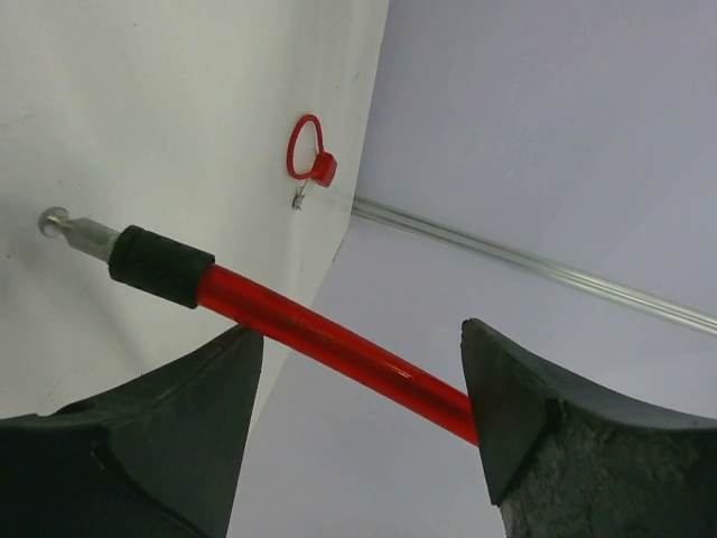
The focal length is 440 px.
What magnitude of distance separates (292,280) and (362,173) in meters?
0.41

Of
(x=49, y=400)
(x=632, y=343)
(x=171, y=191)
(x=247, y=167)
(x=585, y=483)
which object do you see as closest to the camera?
(x=585, y=483)

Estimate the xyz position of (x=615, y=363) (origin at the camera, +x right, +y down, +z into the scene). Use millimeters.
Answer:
(485, 172, 833)

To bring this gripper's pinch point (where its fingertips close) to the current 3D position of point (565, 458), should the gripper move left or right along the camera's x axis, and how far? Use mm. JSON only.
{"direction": "right", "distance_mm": 33}

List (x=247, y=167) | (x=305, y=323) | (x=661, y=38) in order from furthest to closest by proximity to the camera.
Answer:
(x=661, y=38) → (x=247, y=167) → (x=305, y=323)

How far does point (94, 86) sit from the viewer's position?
0.16 meters

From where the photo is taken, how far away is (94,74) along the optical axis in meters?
0.16

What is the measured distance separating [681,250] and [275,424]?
802mm

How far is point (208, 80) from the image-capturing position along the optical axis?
232mm

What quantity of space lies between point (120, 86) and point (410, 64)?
63.4cm

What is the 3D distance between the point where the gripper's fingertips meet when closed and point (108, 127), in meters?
0.13

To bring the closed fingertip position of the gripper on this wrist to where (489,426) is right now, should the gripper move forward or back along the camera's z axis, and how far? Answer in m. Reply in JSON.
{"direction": "back", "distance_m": 0.037}

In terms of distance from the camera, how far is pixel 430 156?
0.84 metres

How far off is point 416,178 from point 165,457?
33.72 inches

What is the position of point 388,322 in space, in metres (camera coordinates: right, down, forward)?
(0.048, 0.091, 0.833)

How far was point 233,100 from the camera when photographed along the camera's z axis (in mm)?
265

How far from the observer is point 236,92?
26.7 centimetres

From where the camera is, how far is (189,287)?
0.431 ft

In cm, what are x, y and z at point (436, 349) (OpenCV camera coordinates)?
(13.6, 13.8, 80.8)

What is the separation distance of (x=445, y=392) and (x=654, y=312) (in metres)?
0.98

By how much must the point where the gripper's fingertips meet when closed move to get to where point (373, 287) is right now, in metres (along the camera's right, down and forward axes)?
(0.023, 0.008, 0.727)

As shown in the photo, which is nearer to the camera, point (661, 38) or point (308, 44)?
point (308, 44)

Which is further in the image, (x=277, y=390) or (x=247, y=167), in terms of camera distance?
(x=277, y=390)

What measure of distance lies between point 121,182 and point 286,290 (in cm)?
38.0

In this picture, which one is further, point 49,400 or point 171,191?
point 171,191

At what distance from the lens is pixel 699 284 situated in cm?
86.1

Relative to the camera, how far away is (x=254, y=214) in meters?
0.36
